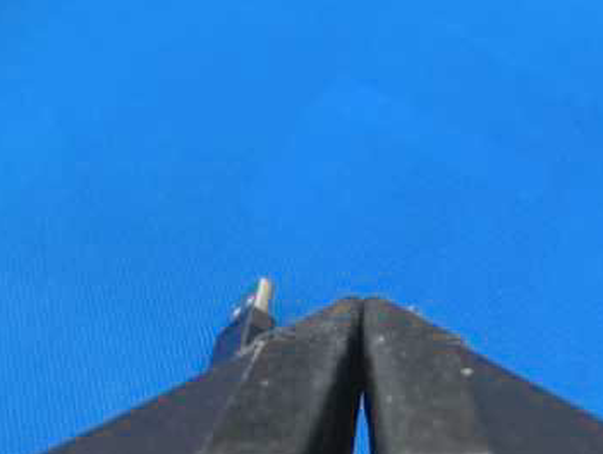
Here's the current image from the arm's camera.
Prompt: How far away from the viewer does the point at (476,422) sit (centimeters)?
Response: 9.3

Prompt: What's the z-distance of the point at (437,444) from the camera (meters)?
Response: 0.087

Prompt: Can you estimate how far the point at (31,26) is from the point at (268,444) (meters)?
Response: 0.279

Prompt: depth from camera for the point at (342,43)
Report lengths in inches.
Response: 14.4

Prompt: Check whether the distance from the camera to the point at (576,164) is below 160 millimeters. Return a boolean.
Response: False

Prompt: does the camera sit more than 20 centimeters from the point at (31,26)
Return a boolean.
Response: True

